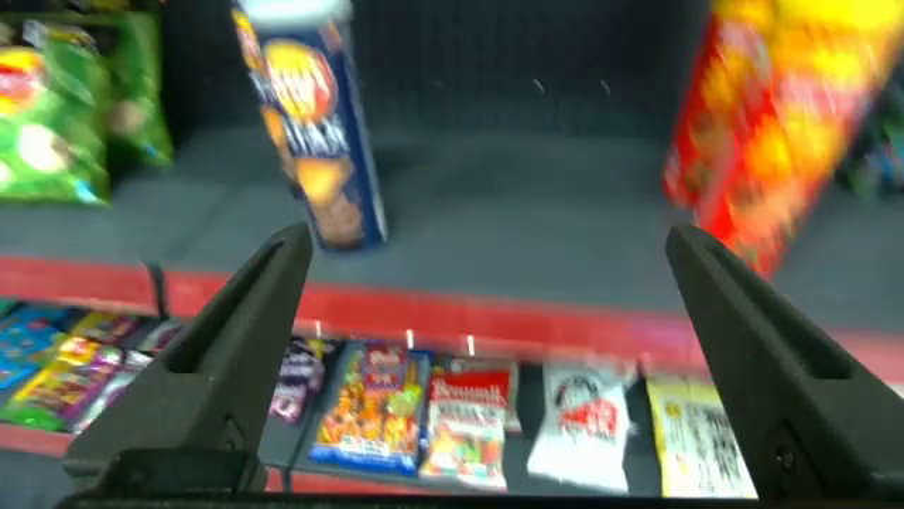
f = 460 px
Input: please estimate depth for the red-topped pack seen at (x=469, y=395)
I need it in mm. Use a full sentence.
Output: The z-distance from the camera to the red-topped pack seen at (x=469, y=395) is 745 mm.
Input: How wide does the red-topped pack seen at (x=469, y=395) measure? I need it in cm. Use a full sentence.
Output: To grasp the red-topped pack seen at (x=469, y=395), the gripper must open about 11.6 cm.
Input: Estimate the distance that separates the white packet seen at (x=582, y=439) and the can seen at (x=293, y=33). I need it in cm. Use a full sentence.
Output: The distance from the white packet seen at (x=582, y=439) to the can seen at (x=293, y=33) is 65.4 cm.
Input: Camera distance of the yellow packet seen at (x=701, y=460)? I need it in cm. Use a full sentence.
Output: The z-distance from the camera to the yellow packet seen at (x=701, y=460) is 68.7 cm.
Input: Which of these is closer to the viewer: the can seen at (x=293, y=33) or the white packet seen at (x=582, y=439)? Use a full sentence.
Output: The nearer to the camera, of the can seen at (x=293, y=33) and the white packet seen at (x=582, y=439), is the can.
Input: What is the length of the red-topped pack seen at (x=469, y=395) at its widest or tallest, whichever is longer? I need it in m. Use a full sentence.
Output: Lengthwise, the red-topped pack seen at (x=469, y=395) comes in at around 0.165 m.
